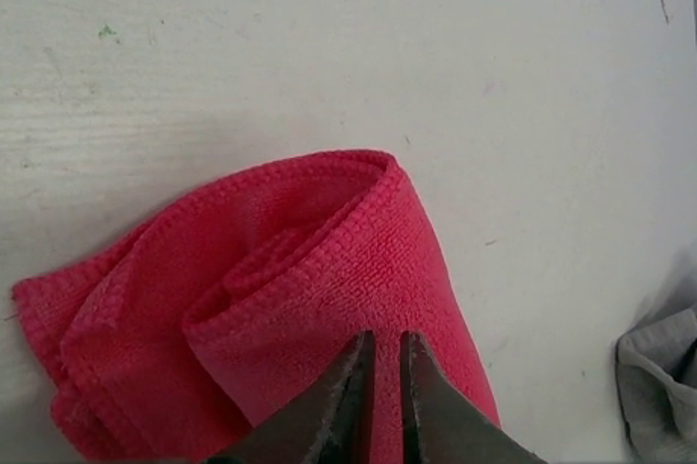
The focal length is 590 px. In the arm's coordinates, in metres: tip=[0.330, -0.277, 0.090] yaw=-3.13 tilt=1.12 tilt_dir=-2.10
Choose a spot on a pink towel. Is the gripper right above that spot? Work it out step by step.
Pink towel: pixel (306, 267)
Going straight down, the gripper lands at: (224, 317)
Gap right in the image ≈ -0.017 m, after correcting for the viewing angle (in raw pixels, the point is right of the landing spot)
Gap up in the image ≈ 0.017 m
Image right, in the arm's axes = (cos(yaw), sin(yaw)) = (cos(-3.13), sin(-3.13)) = (-1.000, -0.012)
Image up, in the arm's axes = (-sin(yaw), cos(yaw)) = (0.012, -1.000)
Move = gap right × image right + gap up × image up = -0.017 × (-1.000, -0.012) + 0.017 × (0.012, -1.000) = (0.017, -0.017) m
Target = tip + move = (0.330, -0.277) + (0.017, -0.017) = (0.347, -0.294) m
Length of the move = √(0.017² + (-0.017)²) = 0.024 m
Lined up (within 0.02 m)? 0.024 ≥ 0.02, so no
